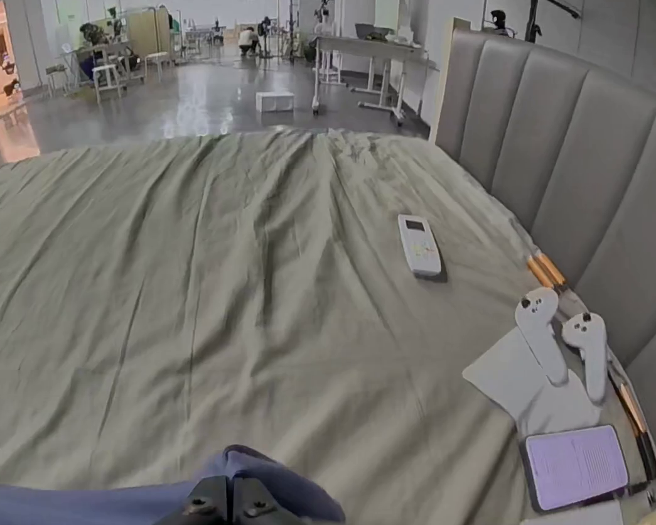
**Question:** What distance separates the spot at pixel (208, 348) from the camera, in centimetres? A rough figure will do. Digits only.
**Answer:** 34

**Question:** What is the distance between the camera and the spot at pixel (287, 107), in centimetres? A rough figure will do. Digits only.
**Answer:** 307

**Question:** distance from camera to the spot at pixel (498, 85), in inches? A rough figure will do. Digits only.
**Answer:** 27

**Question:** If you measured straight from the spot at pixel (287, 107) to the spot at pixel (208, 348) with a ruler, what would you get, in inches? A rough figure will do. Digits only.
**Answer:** 122

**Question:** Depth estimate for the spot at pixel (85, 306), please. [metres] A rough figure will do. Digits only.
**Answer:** 0.35

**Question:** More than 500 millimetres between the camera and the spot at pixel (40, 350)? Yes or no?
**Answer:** No

